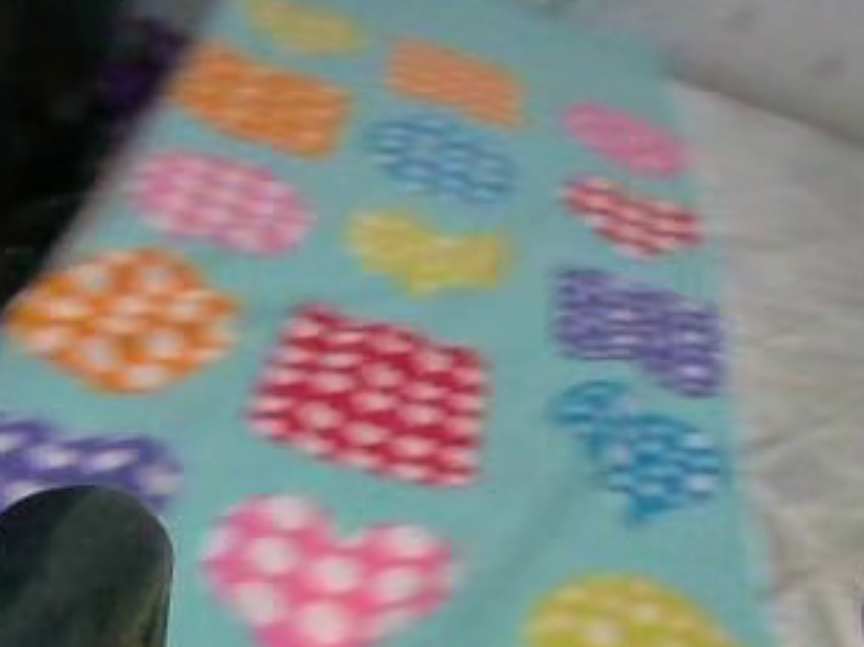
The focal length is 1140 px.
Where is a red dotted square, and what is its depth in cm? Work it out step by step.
Position in the image: (360, 394)
Opposite edges: (265, 368), (481, 424)
Size in the image = √((481 − 265)² + (424 − 368)²) = 223 px
Actual size ≈ 13.6 cm
Distance from the camera = focal length × actual size / size in the image = 1140 × 13.6 / 223 = 69.5 cm
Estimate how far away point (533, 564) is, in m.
0.631
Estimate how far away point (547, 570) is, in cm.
63.1
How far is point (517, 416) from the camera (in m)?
0.729
